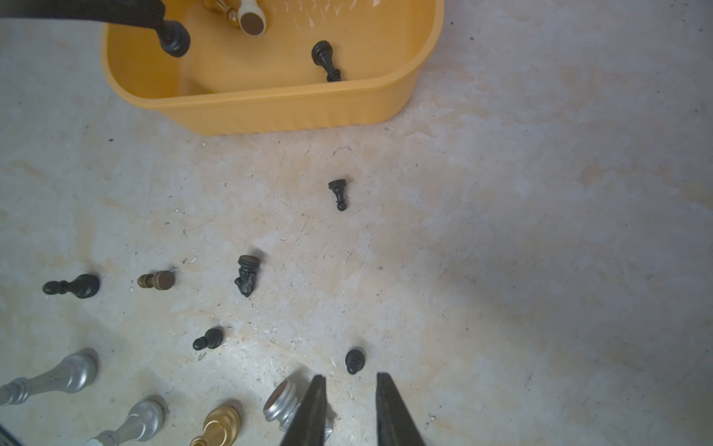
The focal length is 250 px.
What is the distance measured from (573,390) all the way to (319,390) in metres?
0.212

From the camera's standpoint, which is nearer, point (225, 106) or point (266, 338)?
point (225, 106)

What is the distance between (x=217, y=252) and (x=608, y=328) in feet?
1.048

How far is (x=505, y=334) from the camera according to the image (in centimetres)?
19.3

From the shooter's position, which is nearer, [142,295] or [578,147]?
[578,147]

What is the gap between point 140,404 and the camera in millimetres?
208

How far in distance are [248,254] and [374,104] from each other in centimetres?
15.6

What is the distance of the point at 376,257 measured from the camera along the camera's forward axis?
21.0 cm

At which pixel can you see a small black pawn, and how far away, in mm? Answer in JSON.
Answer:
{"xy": [355, 361], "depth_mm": 194}

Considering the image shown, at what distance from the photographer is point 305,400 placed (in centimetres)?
7.8

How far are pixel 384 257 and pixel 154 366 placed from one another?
0.220 meters

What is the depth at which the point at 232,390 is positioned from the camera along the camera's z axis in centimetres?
21.0

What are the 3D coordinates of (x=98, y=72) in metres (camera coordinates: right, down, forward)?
(-0.264, -0.155, 0.259)

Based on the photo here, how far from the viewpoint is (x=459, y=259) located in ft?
0.666

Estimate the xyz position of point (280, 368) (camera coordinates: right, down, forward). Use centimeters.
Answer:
(-6.0, 10.5, 20.8)

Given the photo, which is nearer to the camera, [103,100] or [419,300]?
[419,300]

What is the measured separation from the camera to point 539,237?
19.9 cm

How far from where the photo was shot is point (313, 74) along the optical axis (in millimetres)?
231
